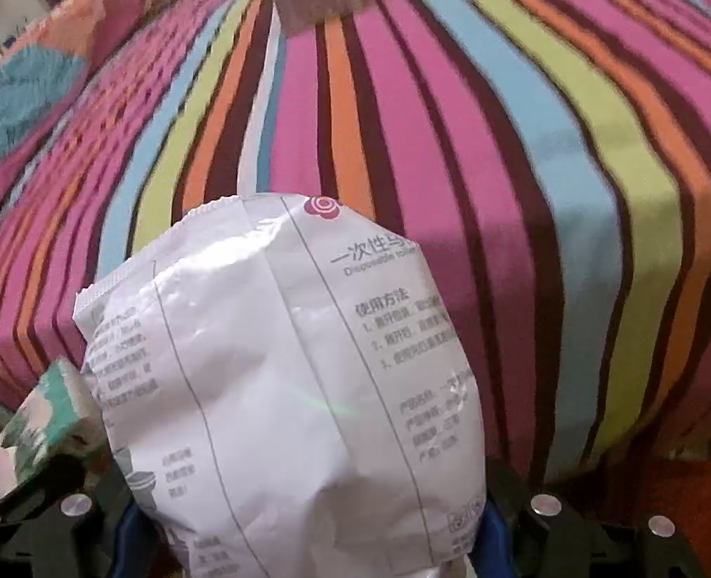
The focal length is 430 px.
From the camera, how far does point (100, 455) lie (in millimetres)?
145

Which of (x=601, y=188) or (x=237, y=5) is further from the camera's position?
(x=237, y=5)

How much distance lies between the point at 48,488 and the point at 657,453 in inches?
18.11

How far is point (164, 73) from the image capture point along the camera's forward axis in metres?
0.445

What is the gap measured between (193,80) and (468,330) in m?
0.371

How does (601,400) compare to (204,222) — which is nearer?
(204,222)

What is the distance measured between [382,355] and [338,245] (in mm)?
23

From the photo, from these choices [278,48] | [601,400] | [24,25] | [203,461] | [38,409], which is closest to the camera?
[203,461]

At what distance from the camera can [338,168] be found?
0.221 meters

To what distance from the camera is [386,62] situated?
273 mm

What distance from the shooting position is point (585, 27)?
0.242 meters

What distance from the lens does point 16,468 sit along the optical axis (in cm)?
13.3

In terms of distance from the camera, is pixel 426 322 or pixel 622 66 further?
pixel 622 66

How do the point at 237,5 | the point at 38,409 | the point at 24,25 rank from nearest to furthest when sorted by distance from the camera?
the point at 38,409 < the point at 237,5 < the point at 24,25

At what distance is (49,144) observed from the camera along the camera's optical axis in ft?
1.589

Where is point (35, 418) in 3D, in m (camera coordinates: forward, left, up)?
(0.142, 0.137, -0.055)

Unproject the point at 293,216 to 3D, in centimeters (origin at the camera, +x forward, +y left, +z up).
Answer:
(8.5, 1.2, 1.4)

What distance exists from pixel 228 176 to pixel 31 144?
492mm

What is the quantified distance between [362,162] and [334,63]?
0.440 feet

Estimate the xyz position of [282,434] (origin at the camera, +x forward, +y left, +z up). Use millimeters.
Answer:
(69, 12, -24)

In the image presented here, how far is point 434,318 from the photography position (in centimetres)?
8.2

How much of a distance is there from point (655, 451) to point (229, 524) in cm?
41.6

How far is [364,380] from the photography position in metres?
0.074
